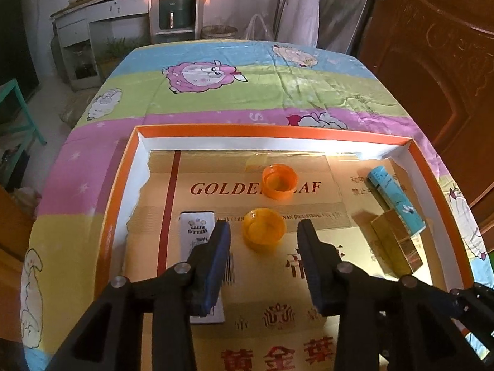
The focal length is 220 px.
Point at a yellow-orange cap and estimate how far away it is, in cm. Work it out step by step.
Position in the image: (263, 230)
Endpoints: (251, 249), (272, 210)
Apparent span = √((272 - 251)² + (249 - 210)²) = 44 px
Real span ≈ 3.3 cm
Distance = focal length × real span / apparent span = 220 × 3.3 / 44 = 16.5 cm
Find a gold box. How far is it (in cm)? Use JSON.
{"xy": [396, 243], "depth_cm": 14.7}
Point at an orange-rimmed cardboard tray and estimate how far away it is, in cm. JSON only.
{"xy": [268, 131], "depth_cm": 19.4}
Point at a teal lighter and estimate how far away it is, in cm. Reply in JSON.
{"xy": [395, 200], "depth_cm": 18.3}
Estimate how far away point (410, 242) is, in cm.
14.7
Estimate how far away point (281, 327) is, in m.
0.118
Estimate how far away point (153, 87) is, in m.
0.271
